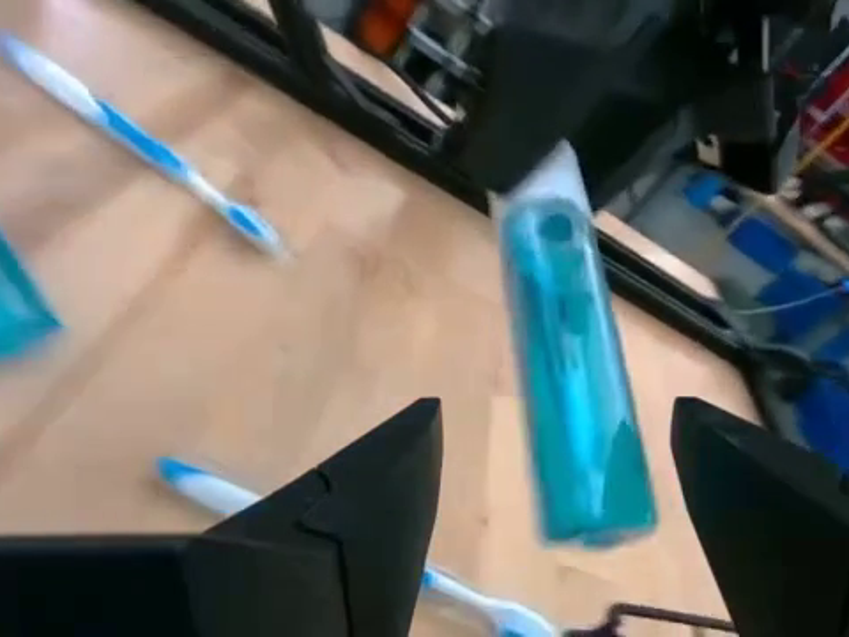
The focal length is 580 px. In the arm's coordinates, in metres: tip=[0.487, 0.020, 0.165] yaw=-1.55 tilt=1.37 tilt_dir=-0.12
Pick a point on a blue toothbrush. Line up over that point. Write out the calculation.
Blue toothbrush: at (25, 59)
Spot straight below the gripper: (557, 418)
Error right in the image ≈ -0.240 m
Error up in the image ≈ 0.260 m
Image right, in the arm's axes = (cos(yaw), sin(yaw)) = (cos(-1.55), sin(-1.55)) = (0.021, -1.000)
Image up, in the arm's axes = (-sin(yaw), cos(yaw)) = (1.000, 0.021)
Move = error right · image right + error up · image up = -0.240 · (0.021, -1.000) + 0.260 · (1.000, 0.021) = (0.255, 0.245) m
Goal = tip + move = (0.487, 0.020) + (0.255, 0.245) = (0.742, 0.265) m
Length of the move = √(0.255² + 0.245²) = 0.354 m
Lined up already (within 0.02 m)? 0.354 ≥ 0.02, so no
